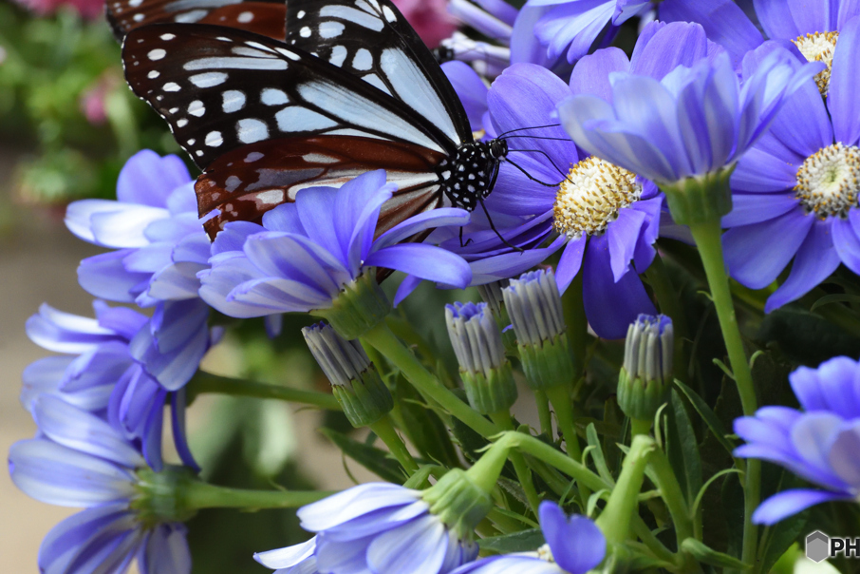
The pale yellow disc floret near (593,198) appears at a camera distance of eight inches.
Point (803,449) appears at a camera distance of six inches.
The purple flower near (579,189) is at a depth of eight inches.
